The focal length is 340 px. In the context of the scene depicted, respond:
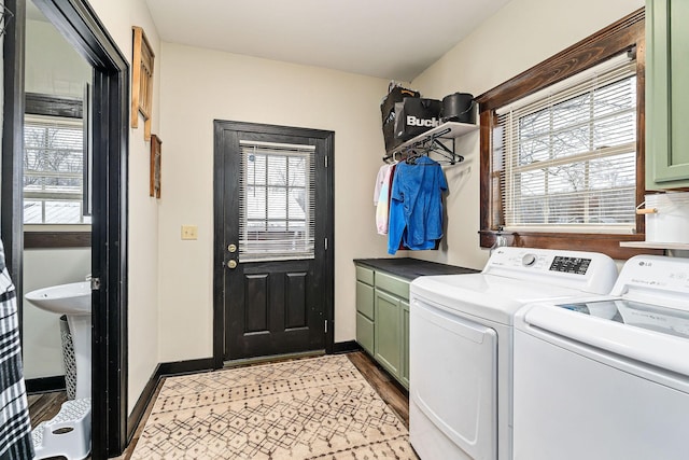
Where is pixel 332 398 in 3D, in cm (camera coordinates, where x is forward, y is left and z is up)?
(234, 9, -117)

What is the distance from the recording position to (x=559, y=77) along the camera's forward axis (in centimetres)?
184

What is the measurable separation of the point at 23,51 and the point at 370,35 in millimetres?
2171

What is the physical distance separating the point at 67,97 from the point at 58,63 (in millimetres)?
246

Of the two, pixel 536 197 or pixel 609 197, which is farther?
pixel 536 197

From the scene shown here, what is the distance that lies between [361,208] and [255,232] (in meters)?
1.02

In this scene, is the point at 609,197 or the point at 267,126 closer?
the point at 609,197

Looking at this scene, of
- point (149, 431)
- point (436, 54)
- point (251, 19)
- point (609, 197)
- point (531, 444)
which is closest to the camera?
point (531, 444)

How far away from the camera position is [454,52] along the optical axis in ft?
8.84

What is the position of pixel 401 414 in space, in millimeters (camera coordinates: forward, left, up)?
(2148, -362, -1179)

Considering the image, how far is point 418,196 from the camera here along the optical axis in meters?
2.65

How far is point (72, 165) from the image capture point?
2295 millimetres

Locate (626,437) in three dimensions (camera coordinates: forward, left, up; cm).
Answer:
(82, -69, -51)

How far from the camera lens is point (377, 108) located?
3.33 m

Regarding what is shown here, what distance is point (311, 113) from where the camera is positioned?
3.11 m

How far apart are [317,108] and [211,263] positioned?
1686 millimetres

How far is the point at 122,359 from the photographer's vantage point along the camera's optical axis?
5.90 feet

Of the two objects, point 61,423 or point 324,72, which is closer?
point 61,423

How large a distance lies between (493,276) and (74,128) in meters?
2.91

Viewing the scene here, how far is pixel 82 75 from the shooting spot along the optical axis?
229 centimetres

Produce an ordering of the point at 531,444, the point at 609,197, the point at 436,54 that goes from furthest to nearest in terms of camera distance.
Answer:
the point at 436,54 > the point at 609,197 > the point at 531,444

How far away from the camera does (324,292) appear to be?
10.3 ft

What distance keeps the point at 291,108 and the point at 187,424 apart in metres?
2.55
